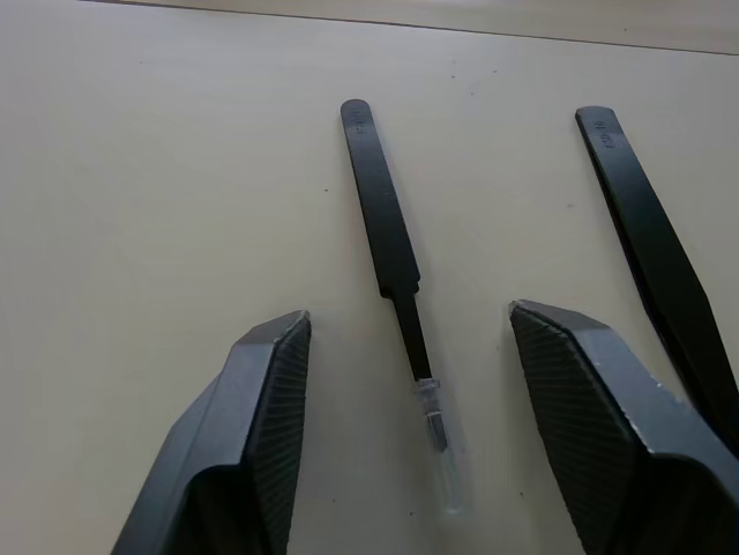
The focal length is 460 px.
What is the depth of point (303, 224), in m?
0.12
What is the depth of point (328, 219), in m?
0.12
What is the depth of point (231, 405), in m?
0.06
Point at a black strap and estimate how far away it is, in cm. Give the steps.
Location: (673, 295)
Endpoints: (638, 292), (691, 265)
Apparent span = √((691 − 638)² + (292 − 265)²) = 59 px
Actual span ≈ 1.5 cm
Depth = focal length × actual span ÷ apparent span = 460 × 1.5 ÷ 59 = 11.7 cm
